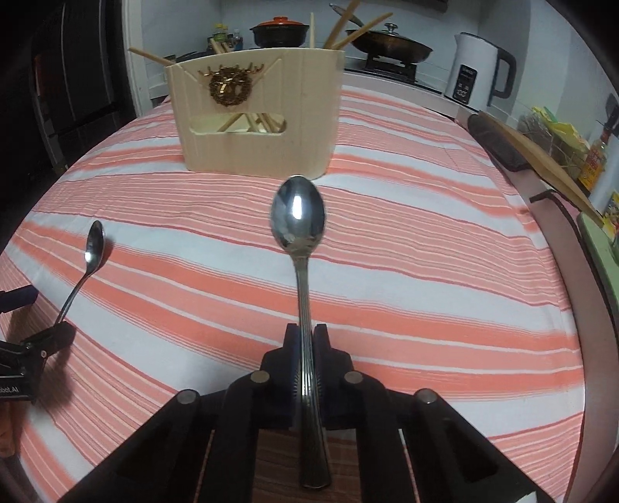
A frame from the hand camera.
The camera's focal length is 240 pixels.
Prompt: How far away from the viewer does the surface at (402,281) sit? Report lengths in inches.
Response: I'd say 6 inches.

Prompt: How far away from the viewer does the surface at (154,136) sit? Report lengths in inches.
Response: I'd say 12 inches.

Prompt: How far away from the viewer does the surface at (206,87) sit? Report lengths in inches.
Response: I'd say 6 inches.

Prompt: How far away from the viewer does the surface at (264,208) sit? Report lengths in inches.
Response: I'd say 7 inches.

